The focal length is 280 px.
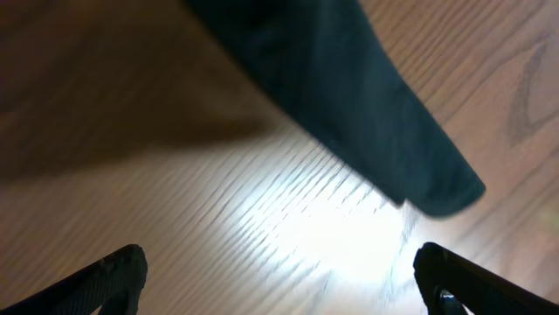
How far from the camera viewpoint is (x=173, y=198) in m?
0.144

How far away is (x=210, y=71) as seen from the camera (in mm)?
135

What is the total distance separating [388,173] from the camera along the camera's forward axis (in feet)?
0.551

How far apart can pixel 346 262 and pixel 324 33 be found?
0.435 ft

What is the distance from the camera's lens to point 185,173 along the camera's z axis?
0.468ft

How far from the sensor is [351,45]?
0.145 m

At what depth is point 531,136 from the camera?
0.185 metres

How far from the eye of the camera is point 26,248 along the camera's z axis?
13.6 cm

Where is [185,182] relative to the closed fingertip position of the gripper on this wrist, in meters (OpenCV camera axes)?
(-0.048, -0.021, 0.049)

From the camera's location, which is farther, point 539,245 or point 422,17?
point 539,245

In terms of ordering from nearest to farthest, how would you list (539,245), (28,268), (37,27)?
(37,27), (28,268), (539,245)

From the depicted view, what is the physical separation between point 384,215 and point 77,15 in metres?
0.187

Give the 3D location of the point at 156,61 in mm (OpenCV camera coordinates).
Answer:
(-57, -44, 129)

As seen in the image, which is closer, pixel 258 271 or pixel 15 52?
pixel 15 52

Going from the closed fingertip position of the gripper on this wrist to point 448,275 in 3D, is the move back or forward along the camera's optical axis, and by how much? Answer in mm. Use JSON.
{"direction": "back", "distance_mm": 18}

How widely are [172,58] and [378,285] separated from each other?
0.595 ft

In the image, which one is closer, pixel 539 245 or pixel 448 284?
pixel 448 284

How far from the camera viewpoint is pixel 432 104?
0.540 feet

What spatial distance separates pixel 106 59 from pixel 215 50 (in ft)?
0.158

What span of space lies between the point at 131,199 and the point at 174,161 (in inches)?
1.12

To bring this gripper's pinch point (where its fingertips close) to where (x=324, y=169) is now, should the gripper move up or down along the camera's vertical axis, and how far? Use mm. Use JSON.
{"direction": "up", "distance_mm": 27}

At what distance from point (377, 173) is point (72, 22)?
0.547 feet

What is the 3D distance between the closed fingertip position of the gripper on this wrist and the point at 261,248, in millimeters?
69

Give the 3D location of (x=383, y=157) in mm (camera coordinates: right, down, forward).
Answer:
(59, 0, 165)

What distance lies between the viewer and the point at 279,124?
0.486 feet

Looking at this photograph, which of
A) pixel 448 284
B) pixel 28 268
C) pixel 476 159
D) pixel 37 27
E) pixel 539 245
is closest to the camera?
pixel 448 284

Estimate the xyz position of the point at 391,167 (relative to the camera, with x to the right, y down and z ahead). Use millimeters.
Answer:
(65, 6, 167)
